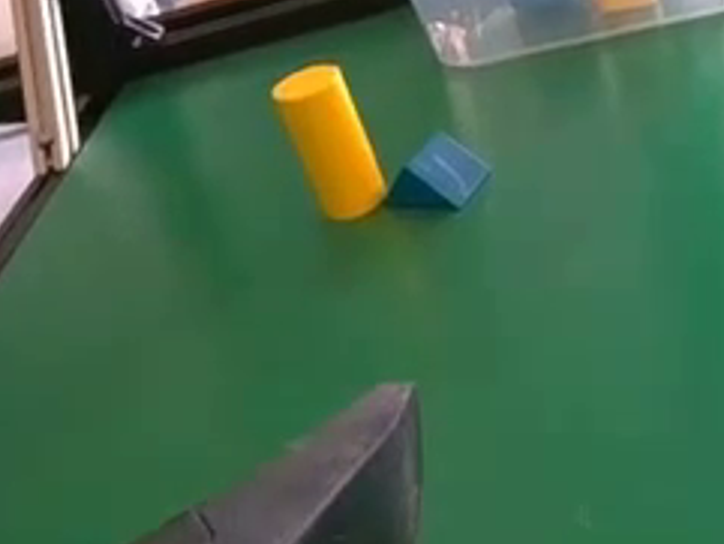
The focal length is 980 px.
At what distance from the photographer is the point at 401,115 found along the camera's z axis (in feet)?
1.715

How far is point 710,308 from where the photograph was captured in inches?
12.38

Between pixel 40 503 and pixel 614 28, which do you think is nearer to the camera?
pixel 40 503

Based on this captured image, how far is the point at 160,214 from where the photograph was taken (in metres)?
0.519

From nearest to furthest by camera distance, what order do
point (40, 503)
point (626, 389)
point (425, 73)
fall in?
point (626, 389)
point (40, 503)
point (425, 73)

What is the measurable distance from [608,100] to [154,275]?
22.4 cm

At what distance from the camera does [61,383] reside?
1.372ft

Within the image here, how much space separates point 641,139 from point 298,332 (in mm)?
169

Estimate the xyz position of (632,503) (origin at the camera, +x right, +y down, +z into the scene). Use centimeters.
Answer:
(7.4, 6.4, 26.3)

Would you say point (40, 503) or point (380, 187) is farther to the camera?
point (380, 187)

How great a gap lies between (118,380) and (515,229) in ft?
0.539

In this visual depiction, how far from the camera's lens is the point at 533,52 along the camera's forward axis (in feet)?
1.733

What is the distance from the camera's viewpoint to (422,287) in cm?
38.6

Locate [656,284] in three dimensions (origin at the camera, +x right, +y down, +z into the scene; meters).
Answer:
(0.104, 0.004, 0.336)

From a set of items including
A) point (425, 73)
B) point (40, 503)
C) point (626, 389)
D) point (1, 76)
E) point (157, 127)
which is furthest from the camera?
point (1, 76)

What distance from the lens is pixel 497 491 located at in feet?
0.938

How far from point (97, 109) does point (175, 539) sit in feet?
2.087

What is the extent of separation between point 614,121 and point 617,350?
0.160 meters

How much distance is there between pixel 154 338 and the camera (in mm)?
422

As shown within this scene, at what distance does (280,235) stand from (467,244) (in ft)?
0.322

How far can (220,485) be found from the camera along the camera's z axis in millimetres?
333

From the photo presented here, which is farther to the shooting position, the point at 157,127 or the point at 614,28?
the point at 157,127

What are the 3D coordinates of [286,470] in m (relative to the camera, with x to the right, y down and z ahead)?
(-0.006, 0.017, 0.087)
